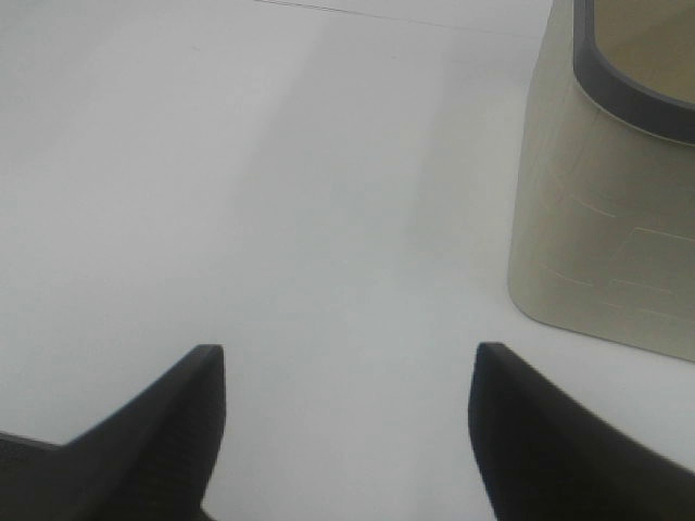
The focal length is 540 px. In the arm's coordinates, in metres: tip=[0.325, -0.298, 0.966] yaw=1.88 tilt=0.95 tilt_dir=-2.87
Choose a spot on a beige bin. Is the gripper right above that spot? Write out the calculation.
Beige bin: pixel (608, 240)
Where the gripper would land: below the picture
Offset right in the picture ~ 0.163 m
Offset up in the picture ~ 0.136 m
Picture right, in the arm's axes = (cos(yaw), sin(yaw)) = (cos(1.88), sin(1.88)) = (-0.304, 0.953)
Picture up, in the arm's axes = (-sin(yaw), cos(yaw)) = (-0.953, -0.304)
Move = offset right * picture right + offset up * picture up = 0.163 * (-0.304, 0.953) + 0.136 * (-0.953, -0.304) = (-0.179, 0.114) m
Goal = tip + move = (0.325, -0.298) + (-0.179, 0.114) = (0.146, -0.184) m
Distance to move = sqrt((-0.179)**2 + 0.114**2) = 0.212 m
Lined up (within 0.02 m)? 0.212 >= 0.02, so no
